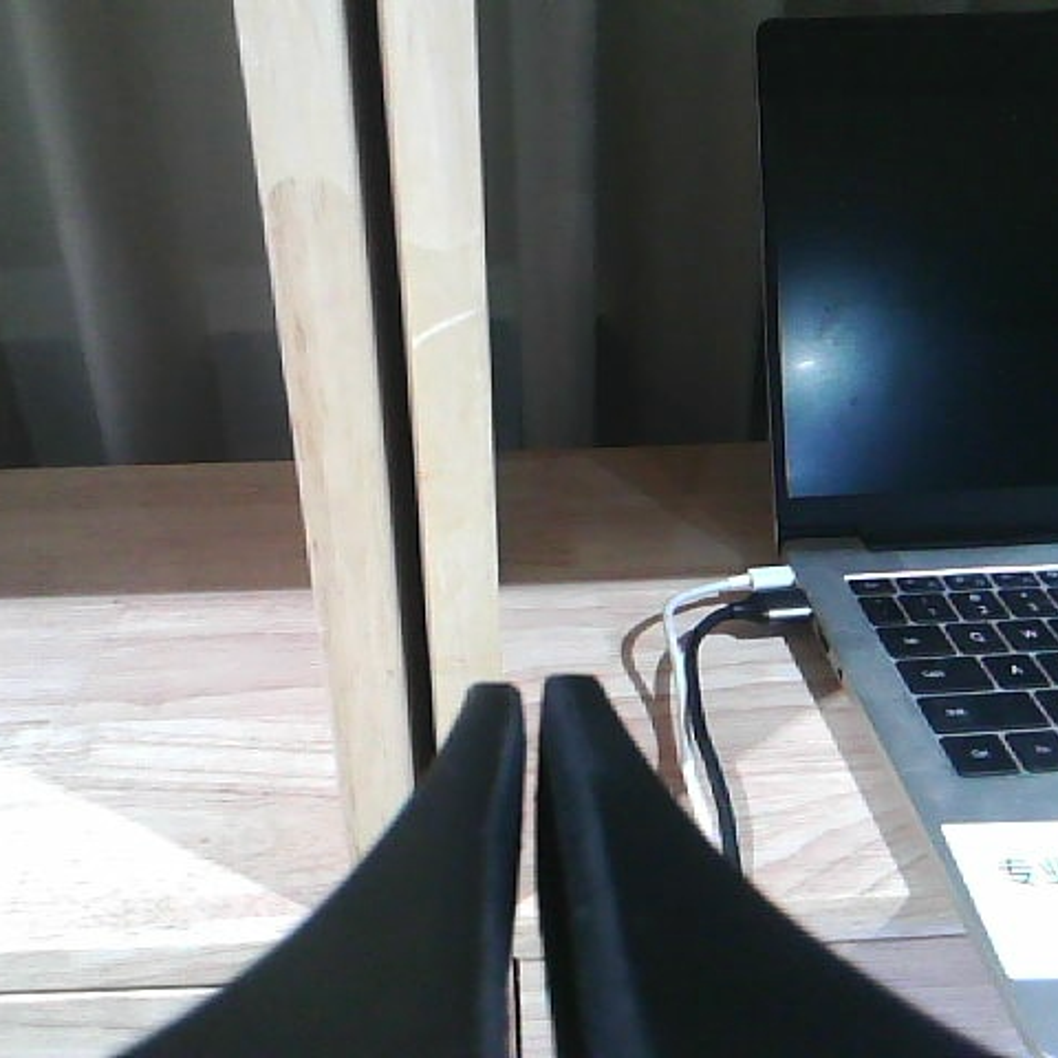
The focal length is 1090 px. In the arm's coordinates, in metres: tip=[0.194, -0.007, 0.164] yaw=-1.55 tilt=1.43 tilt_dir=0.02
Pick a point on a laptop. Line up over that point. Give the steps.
Laptop: pixel (1015, 199)
Spot straight below the gripper: below the image
Offset right in the image ≈ 0.200 m
Offset up in the image ≈ 0.352 m
Image right, in the arm's axes = (cos(yaw), sin(yaw)) = (cos(-1.55), sin(-1.55)) = (0.021, -1.000)
Image up, in the arm's axes = (-sin(yaw), cos(yaw)) = (1.000, 0.021)
Move = offset right × image right + offset up × image up = 0.200 × (0.021, -1.000) + 0.352 × (1.000, 0.021) = (0.356, -0.193) m
Target = tip + move = (0.194, -0.007) + (0.356, -0.193) = (0.550, -0.200) m
Length of the move = √(0.356² + (-0.193)²) = 0.405 m
Lined up already (within 0.02 m)? 0.405 ≥ 0.02, so no
